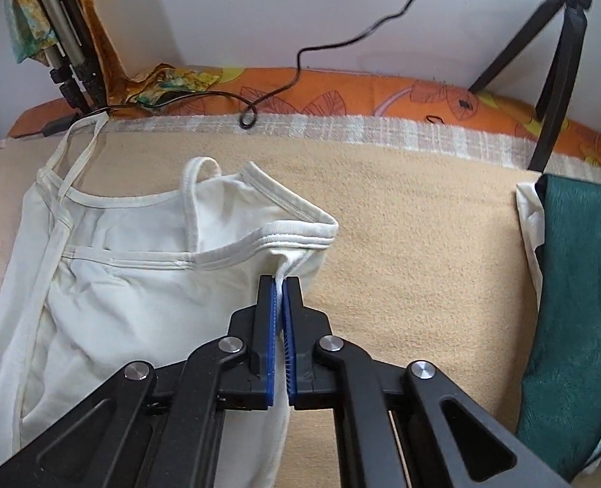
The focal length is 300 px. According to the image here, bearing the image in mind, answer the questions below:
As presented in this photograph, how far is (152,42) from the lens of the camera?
0.242 metres

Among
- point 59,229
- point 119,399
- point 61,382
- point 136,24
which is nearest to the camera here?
point 119,399

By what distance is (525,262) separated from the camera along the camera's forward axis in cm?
16.2

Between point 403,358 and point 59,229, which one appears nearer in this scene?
point 403,358

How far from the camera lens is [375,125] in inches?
8.63

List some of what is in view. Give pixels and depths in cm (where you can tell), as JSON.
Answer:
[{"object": "black tripod", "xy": [562, 49]}, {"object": "dark green towel", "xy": [586, 315]}, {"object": "blanket", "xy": [416, 243], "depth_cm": 17.6}]

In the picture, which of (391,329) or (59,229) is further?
(59,229)

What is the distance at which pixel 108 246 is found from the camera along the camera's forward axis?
0.611 feet

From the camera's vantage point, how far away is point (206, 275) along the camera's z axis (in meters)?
0.168

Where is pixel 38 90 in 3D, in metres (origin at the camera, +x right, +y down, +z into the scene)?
(-0.431, -0.241, 0.294)

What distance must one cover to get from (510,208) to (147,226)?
0.265 meters

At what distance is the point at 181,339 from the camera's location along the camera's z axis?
0.514ft

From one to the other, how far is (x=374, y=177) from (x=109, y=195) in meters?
0.210

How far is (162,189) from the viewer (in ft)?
0.674

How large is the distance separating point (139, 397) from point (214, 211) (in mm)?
140

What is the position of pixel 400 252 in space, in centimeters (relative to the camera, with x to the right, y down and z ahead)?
(6.1, 0.6, 17.4)

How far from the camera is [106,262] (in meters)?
0.178

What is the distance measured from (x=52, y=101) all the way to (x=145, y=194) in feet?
1.190
